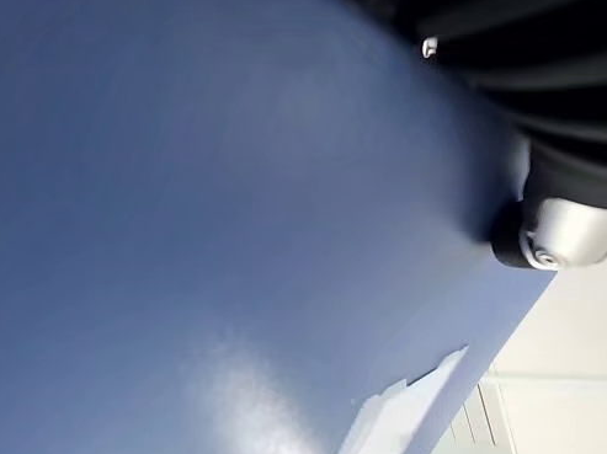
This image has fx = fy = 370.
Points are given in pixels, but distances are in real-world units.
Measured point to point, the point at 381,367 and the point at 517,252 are 5 cm apart.
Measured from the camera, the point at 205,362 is 9 cm away.
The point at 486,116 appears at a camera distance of 7 cm.
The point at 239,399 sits 11 cm from the camera.
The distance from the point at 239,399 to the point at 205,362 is 3 cm.
